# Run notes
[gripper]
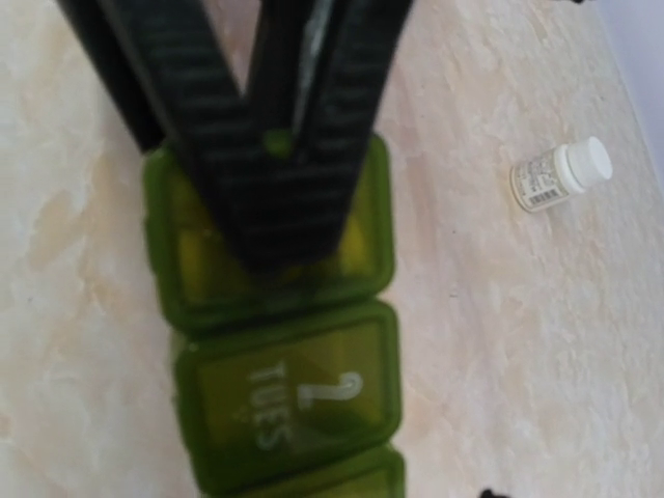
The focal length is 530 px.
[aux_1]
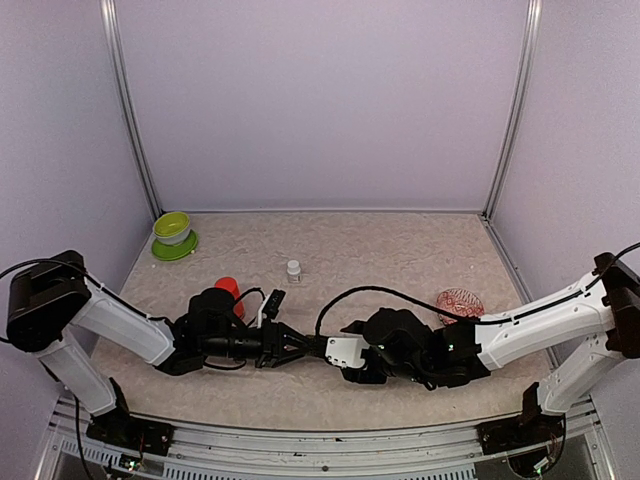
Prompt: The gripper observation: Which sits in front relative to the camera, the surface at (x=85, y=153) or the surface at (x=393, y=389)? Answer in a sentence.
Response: In the comparison between the surface at (x=85, y=153) and the surface at (x=393, y=389), the closer to the camera is the surface at (x=393, y=389).

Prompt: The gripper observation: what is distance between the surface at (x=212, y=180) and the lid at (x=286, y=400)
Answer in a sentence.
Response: The distance from the surface at (x=212, y=180) to the lid at (x=286, y=400) is 3.8 centimetres.

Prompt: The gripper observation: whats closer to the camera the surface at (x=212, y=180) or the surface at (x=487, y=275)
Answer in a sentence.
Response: From the camera's viewpoint, the closer of the surface at (x=212, y=180) and the surface at (x=487, y=275) is the surface at (x=212, y=180).

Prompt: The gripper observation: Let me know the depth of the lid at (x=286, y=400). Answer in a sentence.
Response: The image puts the lid at (x=286, y=400) at a depth of 8.3 centimetres.

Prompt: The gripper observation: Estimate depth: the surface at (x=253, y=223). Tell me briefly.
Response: The depth of the surface at (x=253, y=223) is 7.1 centimetres.

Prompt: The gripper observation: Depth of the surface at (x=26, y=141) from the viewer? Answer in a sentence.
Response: The image puts the surface at (x=26, y=141) at a depth of 16.6 centimetres.

